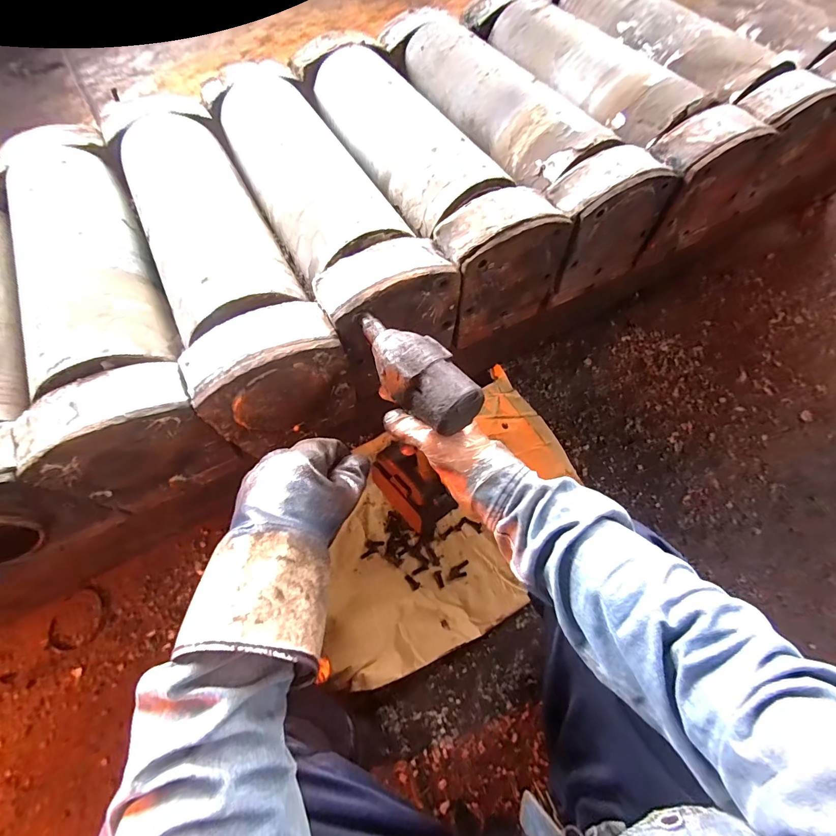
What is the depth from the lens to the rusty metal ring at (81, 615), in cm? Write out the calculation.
Edges: (102, 593), (52, 648)
Physical size across the view ≈ 13.3 cm
Apparent size = √((102 − 52)² + (648 − 593)²) = 74 px
Focal length ≈ 400 px
Depth = focal length × physical size ÷ apparent size = 400 × 13.3 ÷ 74 = 71.9 cm
